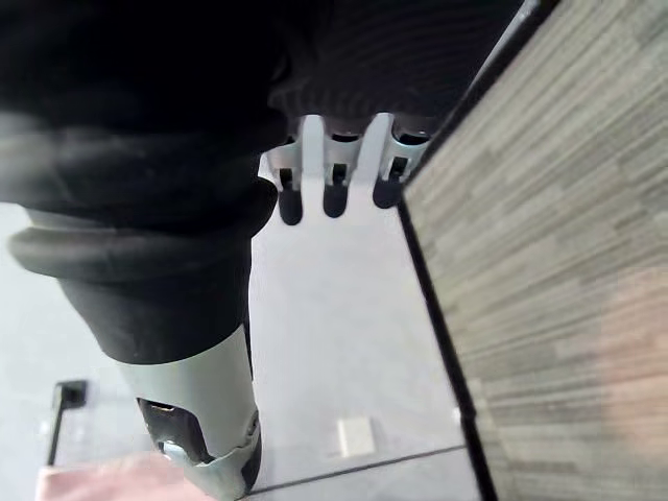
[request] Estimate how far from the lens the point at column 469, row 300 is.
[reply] 39.9 inches
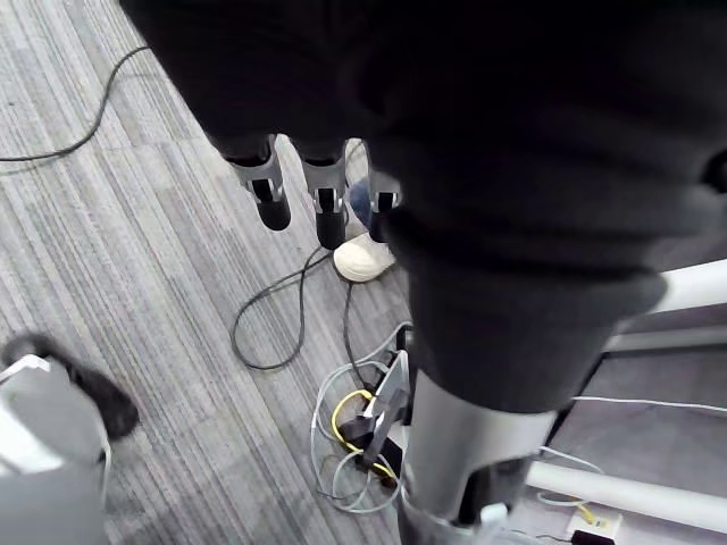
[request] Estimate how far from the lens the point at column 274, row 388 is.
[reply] 25.8 inches
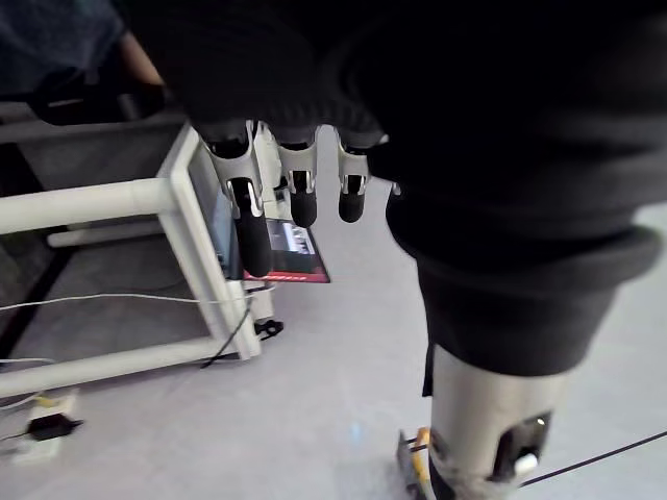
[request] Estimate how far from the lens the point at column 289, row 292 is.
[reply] 38.9 inches
